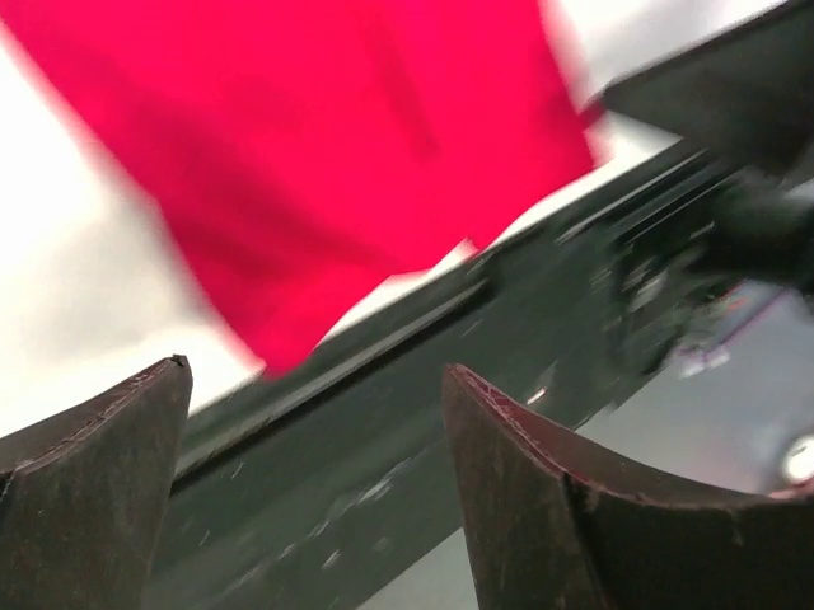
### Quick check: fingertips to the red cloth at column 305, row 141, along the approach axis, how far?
10.9 centimetres in the pointing direction.

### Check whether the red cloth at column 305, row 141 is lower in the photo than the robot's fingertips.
No.

